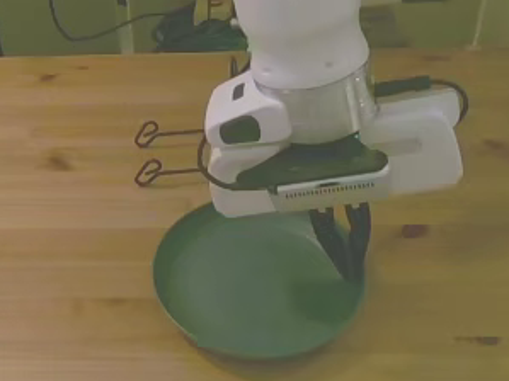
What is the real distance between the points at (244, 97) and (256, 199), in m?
0.093
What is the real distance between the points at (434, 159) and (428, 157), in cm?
0.5
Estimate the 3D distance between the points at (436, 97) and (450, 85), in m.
0.013
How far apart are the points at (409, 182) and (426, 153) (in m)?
0.029
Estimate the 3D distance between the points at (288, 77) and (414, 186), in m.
0.145
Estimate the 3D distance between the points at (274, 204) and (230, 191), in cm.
3.8
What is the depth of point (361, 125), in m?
0.473
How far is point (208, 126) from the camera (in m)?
0.494
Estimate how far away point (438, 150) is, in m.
0.491
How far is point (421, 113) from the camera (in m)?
0.478
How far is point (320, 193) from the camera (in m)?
0.524
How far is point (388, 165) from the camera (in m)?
0.503
